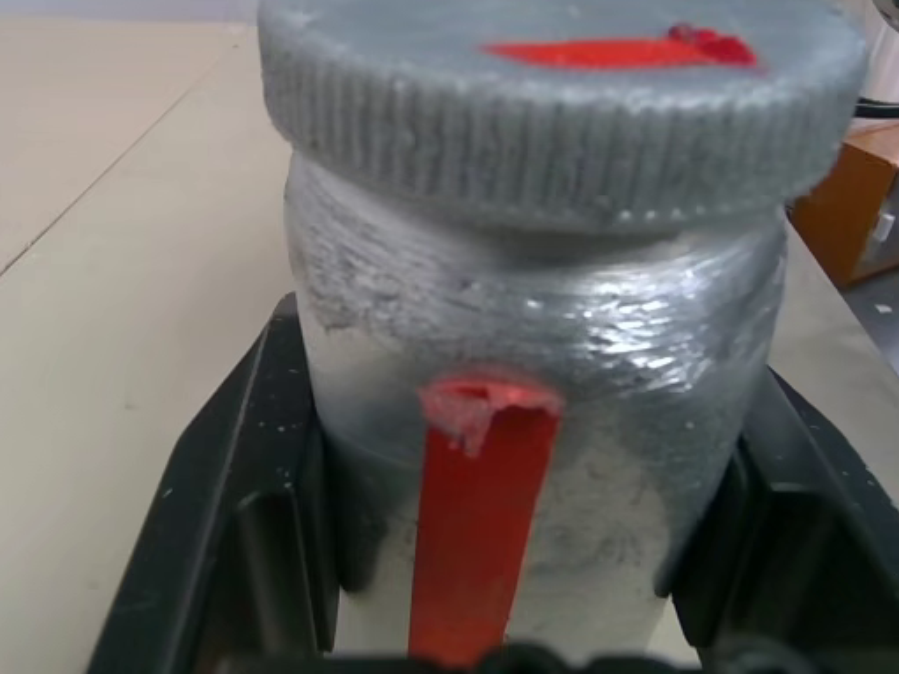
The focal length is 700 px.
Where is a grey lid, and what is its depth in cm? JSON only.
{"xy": [639, 146], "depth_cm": 4.8}
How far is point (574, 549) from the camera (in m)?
0.060
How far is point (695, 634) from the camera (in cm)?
7.0
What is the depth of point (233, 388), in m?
0.070
